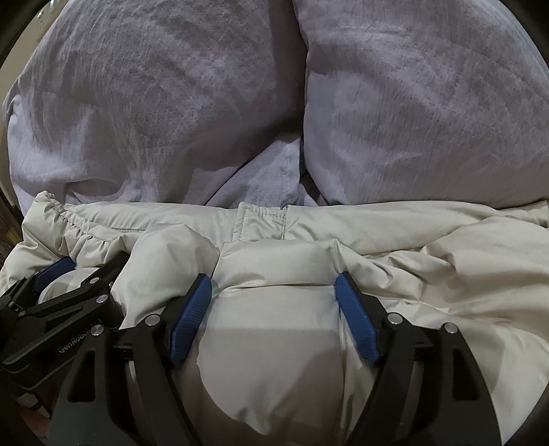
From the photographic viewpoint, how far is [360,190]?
0.501ft

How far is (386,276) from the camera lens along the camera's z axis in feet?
0.347

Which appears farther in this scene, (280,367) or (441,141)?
(441,141)

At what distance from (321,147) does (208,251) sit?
4.66 inches

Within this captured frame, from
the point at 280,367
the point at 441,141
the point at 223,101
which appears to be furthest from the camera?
the point at 223,101

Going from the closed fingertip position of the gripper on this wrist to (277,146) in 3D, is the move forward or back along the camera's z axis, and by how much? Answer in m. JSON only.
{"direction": "forward", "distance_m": 0.044}

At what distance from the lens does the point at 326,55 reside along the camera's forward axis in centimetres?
10.8

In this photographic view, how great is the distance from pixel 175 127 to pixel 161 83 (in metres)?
0.042

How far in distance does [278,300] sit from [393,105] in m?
0.144

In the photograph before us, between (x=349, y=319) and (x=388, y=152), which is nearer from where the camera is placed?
(x=349, y=319)

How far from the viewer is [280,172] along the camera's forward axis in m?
0.170

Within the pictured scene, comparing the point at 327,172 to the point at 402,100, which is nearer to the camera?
the point at 402,100

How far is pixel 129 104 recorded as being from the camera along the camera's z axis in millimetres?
123

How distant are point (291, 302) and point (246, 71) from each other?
6.40 inches

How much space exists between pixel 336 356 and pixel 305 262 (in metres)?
0.054

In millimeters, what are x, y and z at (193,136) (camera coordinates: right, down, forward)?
(-68, -74, 159)

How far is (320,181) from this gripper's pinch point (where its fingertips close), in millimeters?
90

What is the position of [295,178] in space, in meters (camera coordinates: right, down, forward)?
(0.019, -0.037, 0.170)

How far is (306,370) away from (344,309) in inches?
1.42

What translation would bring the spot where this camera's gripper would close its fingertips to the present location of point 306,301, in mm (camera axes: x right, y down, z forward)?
(17, 6, -23)

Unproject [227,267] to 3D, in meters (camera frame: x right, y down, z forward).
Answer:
(-0.027, 0.026, 0.119)

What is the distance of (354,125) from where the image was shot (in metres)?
0.132

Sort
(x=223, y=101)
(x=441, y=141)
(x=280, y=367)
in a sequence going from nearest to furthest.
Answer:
1. (x=280, y=367)
2. (x=441, y=141)
3. (x=223, y=101)

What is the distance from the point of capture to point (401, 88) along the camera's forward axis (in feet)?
0.319

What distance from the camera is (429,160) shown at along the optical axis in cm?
11.7

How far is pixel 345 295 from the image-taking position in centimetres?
9.6

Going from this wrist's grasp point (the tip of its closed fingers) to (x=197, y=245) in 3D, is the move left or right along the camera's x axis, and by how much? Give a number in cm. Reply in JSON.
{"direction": "left", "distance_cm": 4.6}
